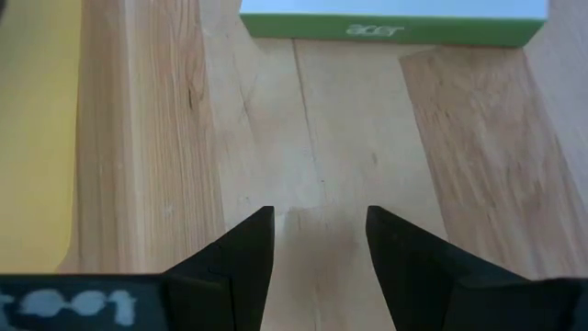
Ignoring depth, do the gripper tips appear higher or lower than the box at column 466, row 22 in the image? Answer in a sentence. The gripper tips are lower in the image.
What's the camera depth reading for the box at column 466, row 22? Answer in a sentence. The range from the camera to the box at column 466, row 22 is 4.4 inches.
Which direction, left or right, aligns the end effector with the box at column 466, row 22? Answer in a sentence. Compared with the jaws, the box at column 466, row 22 is off to the right.
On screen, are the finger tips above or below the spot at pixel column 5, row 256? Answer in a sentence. The finger tips appear above the spot at pixel column 5, row 256 in the photo.
